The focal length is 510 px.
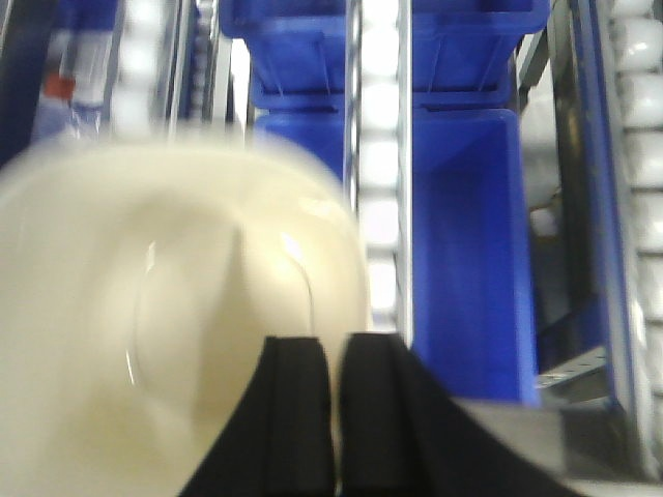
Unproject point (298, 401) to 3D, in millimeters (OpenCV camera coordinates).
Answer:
(-5, 29, 89)

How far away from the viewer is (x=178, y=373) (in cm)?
20.0

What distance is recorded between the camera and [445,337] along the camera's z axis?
755 mm

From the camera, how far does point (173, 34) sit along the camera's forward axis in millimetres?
328

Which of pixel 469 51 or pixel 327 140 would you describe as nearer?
pixel 469 51

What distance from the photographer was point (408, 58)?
30.9cm

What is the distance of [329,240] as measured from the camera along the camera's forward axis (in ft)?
0.74

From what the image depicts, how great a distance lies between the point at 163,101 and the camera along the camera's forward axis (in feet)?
1.04

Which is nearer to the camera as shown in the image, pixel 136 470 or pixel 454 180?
pixel 136 470

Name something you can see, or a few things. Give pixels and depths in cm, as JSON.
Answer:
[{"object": "white bin", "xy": [176, 312], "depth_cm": 19.9}]

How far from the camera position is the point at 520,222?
0.64 m

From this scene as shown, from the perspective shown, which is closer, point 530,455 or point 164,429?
point 164,429

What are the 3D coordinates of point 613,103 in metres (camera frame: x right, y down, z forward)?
(0.162, -0.073, 0.296)

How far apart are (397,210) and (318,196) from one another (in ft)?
0.27

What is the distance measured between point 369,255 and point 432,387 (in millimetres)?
188

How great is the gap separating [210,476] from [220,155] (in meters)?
0.15

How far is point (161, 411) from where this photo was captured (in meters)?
0.20

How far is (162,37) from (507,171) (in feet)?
1.58
